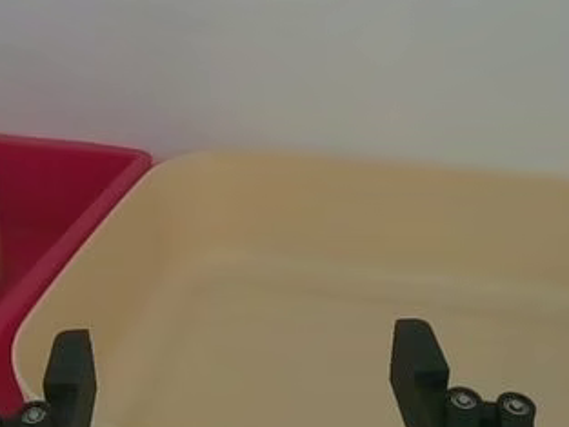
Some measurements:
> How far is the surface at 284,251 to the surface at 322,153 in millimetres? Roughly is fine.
68
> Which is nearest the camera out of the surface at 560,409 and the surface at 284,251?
surface at 560,409
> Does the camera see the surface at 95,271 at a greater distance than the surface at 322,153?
nope
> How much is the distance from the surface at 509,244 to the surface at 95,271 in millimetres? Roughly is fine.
250
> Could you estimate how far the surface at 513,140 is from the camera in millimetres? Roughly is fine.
427
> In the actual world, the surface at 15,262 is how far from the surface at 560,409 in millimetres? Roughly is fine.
328
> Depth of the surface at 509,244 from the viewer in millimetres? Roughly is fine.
446
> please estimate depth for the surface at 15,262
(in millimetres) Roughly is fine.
452
